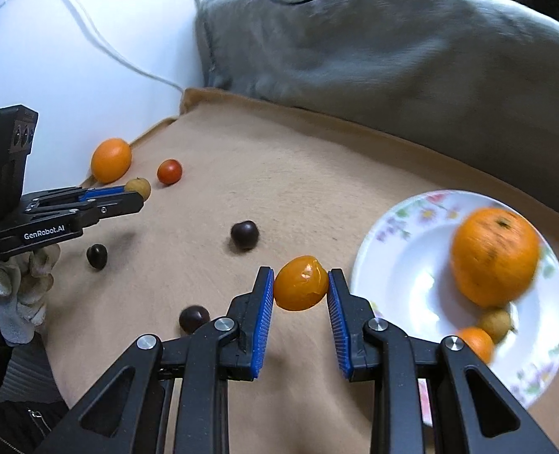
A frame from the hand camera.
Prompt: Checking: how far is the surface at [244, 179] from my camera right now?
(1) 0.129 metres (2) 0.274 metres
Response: (2) 0.274 metres

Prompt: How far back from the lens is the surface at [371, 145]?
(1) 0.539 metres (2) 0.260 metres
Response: (2) 0.260 metres

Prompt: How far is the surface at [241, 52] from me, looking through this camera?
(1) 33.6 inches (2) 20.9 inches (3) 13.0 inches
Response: (3) 13.0 inches

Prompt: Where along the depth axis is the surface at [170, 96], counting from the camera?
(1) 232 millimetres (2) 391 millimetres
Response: (2) 391 millimetres

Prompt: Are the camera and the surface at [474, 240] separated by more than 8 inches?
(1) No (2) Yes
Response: (1) No

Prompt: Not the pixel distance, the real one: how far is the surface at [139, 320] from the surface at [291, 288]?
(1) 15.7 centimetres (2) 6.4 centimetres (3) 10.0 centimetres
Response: (1) 15.7 centimetres

